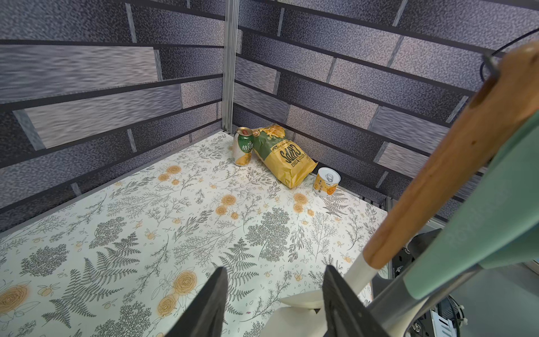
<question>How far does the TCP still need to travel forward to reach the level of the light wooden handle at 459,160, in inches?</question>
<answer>0.6 in.</answer>
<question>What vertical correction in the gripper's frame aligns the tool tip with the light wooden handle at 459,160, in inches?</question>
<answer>You'd move 2.0 in up.</answer>
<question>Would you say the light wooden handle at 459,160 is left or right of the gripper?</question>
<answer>That's right.</answer>
